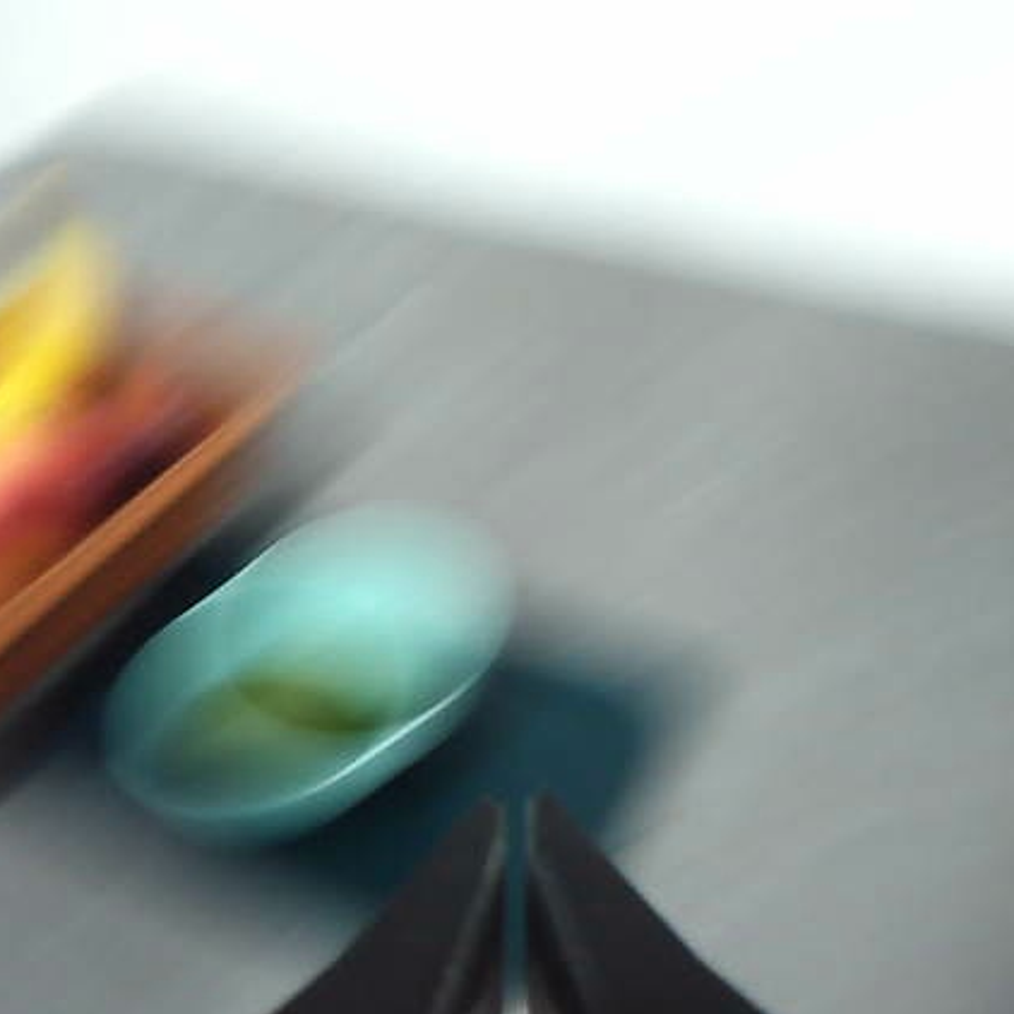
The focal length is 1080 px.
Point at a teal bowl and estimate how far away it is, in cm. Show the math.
Location: (342, 654)
Endpoints: (145, 803), (487, 545)
Size in the image = sqrt((487 - 145)^2 + (803 - 545)^2) = 428 px
Real size ≈ 20.7 cm
Distance = focal length * real size / size in the image = 1080 * 20.7 / 428 = 52.2 cm
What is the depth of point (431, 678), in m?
0.48
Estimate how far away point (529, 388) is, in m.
0.66
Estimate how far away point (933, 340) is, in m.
0.66
